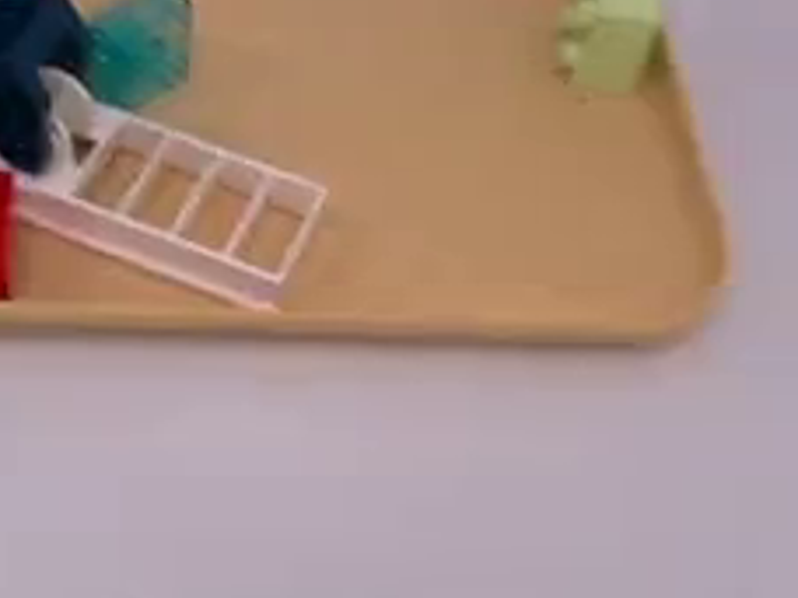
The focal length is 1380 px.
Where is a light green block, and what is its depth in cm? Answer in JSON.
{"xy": [607, 29], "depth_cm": 42.1}
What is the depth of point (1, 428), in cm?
35.9
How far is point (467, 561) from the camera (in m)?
0.346
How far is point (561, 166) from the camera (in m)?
0.421
